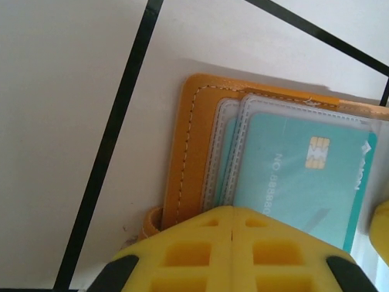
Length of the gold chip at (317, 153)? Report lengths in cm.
1.1 cm.
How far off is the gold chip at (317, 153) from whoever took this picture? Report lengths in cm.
10.5 cm.
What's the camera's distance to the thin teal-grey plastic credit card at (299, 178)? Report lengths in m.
0.103 m.
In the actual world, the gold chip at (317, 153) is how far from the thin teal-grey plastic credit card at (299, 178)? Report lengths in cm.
1.1 cm.
